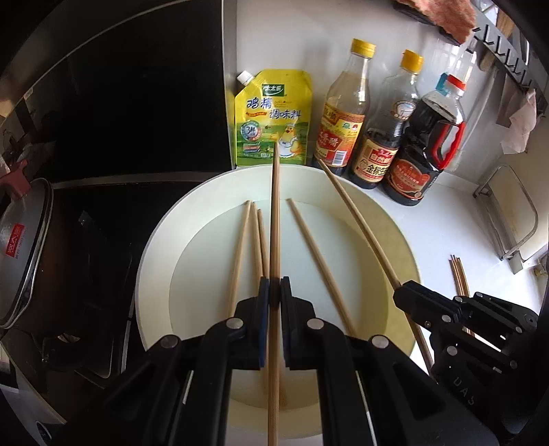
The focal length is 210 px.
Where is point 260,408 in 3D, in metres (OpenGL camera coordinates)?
(-0.013, -0.177, -0.151)

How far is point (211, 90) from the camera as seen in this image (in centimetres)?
21.9

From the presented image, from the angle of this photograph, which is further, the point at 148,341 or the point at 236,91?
the point at 236,91

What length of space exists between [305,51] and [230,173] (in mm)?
225

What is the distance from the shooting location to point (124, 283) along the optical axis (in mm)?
229

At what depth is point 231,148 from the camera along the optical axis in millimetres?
310

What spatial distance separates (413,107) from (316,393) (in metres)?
0.38

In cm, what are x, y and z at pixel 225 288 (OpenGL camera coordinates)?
(-5.4, -6.5, -22.2)

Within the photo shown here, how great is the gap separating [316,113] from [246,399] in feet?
1.33

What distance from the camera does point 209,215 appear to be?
0.26 metres

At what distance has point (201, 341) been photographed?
6.8 centimetres

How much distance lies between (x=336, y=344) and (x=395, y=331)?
17.8 centimetres

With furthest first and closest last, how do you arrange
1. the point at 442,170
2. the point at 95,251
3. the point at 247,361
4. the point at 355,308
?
the point at 442,170 → the point at 95,251 → the point at 355,308 → the point at 247,361

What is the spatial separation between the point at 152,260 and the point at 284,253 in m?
0.15

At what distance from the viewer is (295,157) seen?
0.36 metres

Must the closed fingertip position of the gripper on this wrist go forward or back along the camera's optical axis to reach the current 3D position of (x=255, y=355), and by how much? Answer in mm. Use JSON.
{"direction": "back", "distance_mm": 64}

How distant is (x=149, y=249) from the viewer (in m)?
0.18

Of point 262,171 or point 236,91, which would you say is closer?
point 262,171

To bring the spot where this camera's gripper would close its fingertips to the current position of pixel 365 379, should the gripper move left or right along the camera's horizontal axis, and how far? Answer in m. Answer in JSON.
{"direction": "right", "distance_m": 0.035}

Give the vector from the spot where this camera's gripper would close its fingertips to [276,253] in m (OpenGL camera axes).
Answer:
(0.002, 0.020, -0.005)

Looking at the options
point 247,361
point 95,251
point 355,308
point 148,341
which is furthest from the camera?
point 95,251

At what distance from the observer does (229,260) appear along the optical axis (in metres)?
0.24

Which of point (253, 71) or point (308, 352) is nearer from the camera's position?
point (308, 352)

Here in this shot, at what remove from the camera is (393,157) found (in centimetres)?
29.8

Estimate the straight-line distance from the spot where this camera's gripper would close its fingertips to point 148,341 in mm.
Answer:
122

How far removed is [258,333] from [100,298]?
0.28m

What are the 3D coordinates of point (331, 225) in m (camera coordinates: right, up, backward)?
(0.077, 0.006, -0.278)
